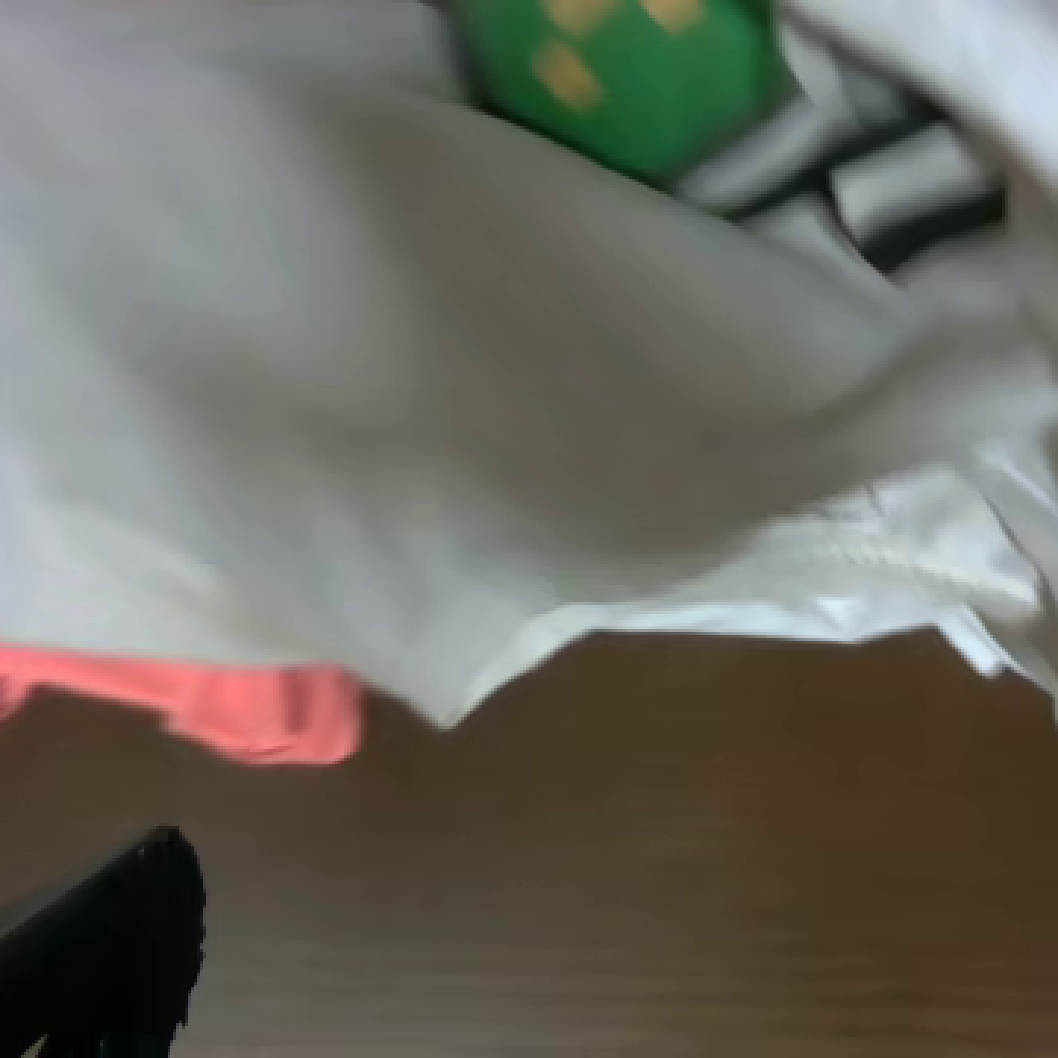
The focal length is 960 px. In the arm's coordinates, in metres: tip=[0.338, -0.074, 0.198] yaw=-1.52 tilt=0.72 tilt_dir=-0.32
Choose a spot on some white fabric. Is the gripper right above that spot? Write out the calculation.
White fabric: at (1, 395)
Going straight down, the gripper lands at: (423, 774)
Gap right in the picture ≈ -0.104 m
Gap up in the picture ≈ 0.084 m
Picture right, in the arm's axes = (cos(yaw), sin(yaw)) = (cos(-1.52), sin(-1.52)) = (0.051, -0.999)
Picture up, in the arm's axes = (-sin(yaw), cos(yaw)) = (0.999, 0.051)
Move = gap right × picture right + gap up × picture up = -0.104 × (0.051, -0.999) + 0.084 × (0.999, 0.051) = (0.079, 0.108) m
New position = tip + move = (0.338, -0.074) + (0.079, 0.108) = (0.417, 0.034) m
Length of the move = √(0.079² + 0.108²) = 0.134 m
Lined up (within 0.02 m)? 0.134 ≥ 0.02, so no
